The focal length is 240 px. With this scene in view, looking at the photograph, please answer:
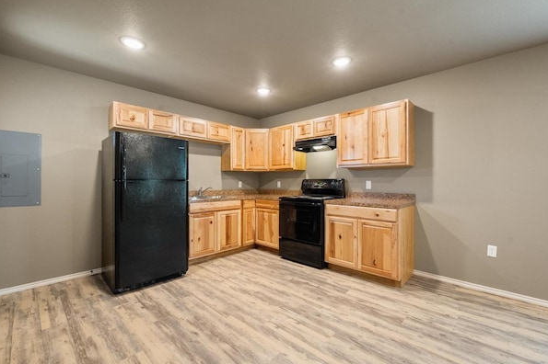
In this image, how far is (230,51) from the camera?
259 cm

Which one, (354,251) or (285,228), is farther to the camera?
(285,228)

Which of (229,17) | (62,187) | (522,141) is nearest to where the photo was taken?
(229,17)

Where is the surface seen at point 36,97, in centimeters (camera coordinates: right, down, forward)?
(-272, -96, 284)

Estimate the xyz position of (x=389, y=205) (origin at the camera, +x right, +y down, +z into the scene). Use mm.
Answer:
(1348, 275, 2821)

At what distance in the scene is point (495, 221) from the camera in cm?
262

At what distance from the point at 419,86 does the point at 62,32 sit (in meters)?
3.94

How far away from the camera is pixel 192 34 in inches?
90.2

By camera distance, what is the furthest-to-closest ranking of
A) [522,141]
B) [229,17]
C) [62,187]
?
[62,187] → [522,141] → [229,17]

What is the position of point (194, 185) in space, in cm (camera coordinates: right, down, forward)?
(-136, 6, 422)

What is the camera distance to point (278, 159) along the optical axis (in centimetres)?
440

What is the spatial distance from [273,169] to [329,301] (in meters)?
2.60

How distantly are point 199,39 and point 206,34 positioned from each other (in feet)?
0.38

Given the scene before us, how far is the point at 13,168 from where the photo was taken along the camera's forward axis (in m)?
2.71

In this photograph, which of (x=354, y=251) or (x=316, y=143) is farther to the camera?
(x=316, y=143)

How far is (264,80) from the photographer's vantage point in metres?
3.31

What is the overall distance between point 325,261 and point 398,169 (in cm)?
162

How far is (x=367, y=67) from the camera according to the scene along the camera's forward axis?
9.54ft

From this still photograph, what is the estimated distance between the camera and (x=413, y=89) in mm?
3213

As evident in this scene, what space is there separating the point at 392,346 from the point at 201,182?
3.54 metres

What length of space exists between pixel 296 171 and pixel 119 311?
326cm

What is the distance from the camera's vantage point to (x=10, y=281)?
267 cm

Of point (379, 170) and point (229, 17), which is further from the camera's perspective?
point (379, 170)
